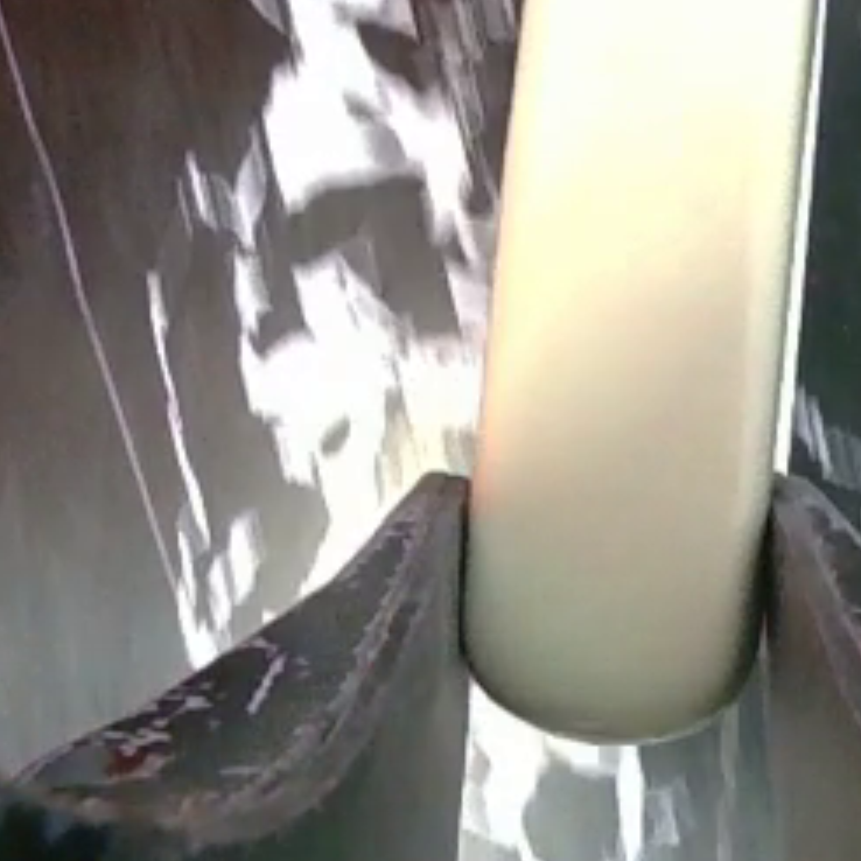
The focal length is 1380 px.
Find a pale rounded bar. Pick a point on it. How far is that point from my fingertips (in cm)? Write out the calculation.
Where the fingertips would meet: at (624, 519), depth ≈ 14.9 cm
Pale rounded bar: at (663, 106), depth ≈ 12.8 cm
Ahead = object depth − fingertip depth = 12.8 − 14.9 = -2.1 cm
Right of the fingertips ≈ 0.4 cm
Down from the fingertips ≈ -4.1 cm
Distance = √(ahead² + right² + down²) = √((-2.1)² + 0.4² + (-4.1)²) = 4.6 cm
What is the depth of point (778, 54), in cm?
12.9
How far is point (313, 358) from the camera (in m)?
0.181
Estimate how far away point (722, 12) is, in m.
0.128
